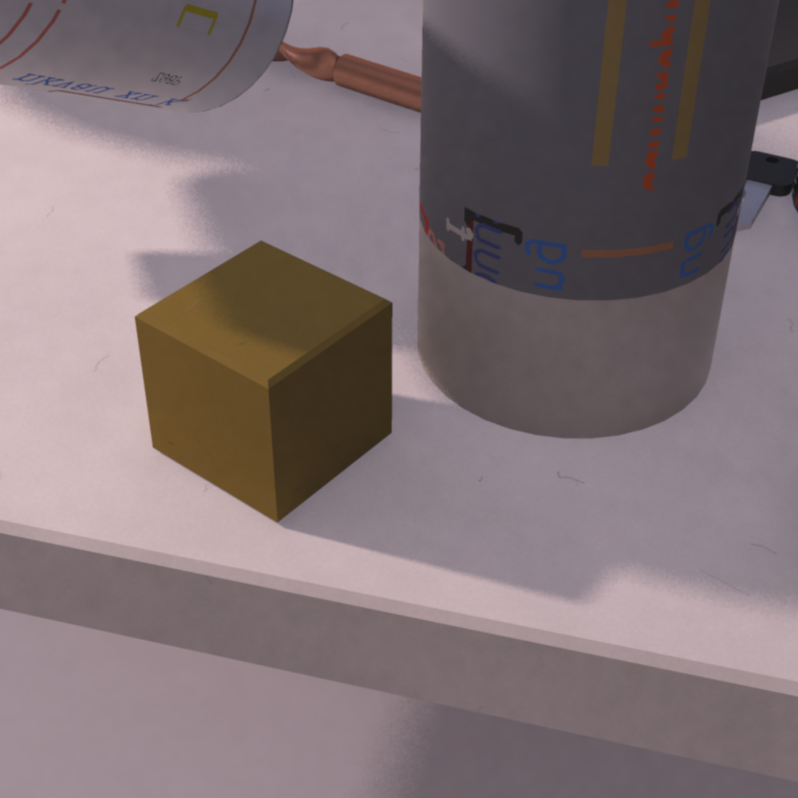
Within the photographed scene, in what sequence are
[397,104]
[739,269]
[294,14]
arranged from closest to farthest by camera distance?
[739,269] → [397,104] → [294,14]

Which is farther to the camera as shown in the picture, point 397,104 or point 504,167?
point 397,104

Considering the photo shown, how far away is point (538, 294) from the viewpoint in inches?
12.07

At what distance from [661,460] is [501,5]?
114 mm

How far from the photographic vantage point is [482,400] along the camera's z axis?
0.332m

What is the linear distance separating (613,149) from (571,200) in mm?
14

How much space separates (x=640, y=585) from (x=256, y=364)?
0.093 metres

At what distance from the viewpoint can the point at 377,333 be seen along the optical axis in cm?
30.7

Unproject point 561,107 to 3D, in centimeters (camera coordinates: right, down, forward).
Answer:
(3.3, -5.8, 27.7)

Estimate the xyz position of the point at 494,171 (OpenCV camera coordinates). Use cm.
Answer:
(2.0, -4.8, 29.4)

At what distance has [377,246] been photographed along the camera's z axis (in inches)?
15.58

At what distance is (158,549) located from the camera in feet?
0.986

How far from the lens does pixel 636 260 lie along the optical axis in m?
0.300

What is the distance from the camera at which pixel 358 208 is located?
1.352 feet

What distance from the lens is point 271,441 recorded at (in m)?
0.291

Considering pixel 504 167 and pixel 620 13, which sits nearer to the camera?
pixel 620 13

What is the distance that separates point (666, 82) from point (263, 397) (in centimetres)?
10.3
